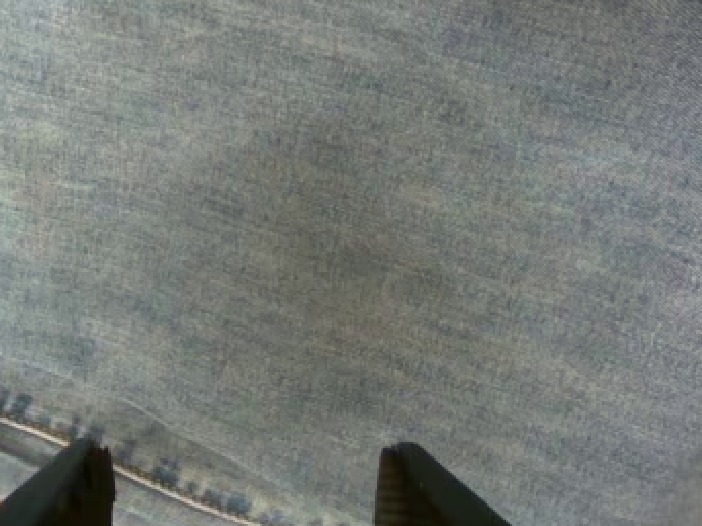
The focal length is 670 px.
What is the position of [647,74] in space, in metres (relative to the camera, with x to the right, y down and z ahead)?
(0.076, -0.050, 0.185)

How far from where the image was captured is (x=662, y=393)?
21.7 cm

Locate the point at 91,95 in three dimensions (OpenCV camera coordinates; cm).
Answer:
(-8.1, -5.2, 19.5)

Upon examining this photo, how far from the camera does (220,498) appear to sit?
0.24 meters

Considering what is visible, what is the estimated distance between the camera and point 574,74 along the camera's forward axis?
0.19 metres

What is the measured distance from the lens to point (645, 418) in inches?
8.65

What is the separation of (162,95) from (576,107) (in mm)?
117

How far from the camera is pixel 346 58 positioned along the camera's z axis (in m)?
0.19

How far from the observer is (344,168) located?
199mm

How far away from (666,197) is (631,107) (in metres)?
0.03

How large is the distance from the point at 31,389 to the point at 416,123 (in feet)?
0.54

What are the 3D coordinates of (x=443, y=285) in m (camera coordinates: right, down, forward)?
(0.027, 0.007, 0.209)

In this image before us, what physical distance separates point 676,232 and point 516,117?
0.179 ft

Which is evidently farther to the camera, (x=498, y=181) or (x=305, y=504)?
(x=305, y=504)

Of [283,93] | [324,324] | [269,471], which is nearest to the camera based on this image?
[283,93]

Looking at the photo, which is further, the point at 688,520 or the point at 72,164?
the point at 688,520

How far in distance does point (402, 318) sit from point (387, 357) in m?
0.01

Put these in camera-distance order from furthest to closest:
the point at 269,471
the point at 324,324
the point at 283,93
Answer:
the point at 269,471, the point at 324,324, the point at 283,93

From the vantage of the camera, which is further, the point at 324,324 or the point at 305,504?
the point at 305,504

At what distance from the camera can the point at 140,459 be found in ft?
0.79

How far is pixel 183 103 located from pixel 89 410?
4.69 inches

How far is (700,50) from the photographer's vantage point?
183mm

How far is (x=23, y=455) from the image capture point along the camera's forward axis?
23.9 cm
